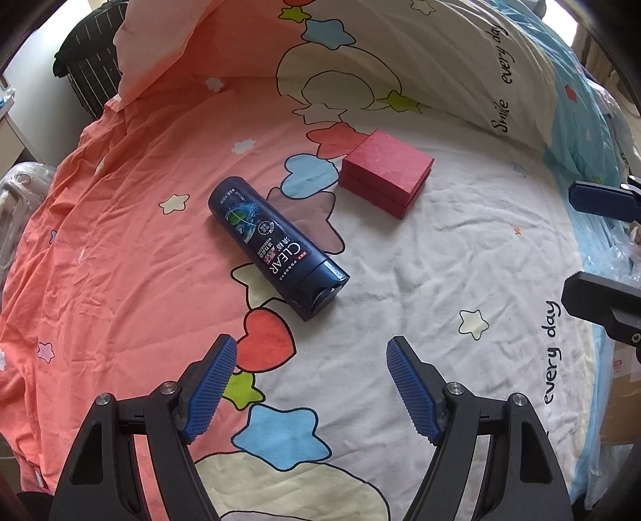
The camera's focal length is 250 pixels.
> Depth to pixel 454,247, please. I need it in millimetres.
194 mm
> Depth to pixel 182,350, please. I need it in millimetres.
164 mm
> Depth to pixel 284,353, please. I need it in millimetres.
165 mm
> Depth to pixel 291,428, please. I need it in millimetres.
146 mm
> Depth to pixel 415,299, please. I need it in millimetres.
177 mm
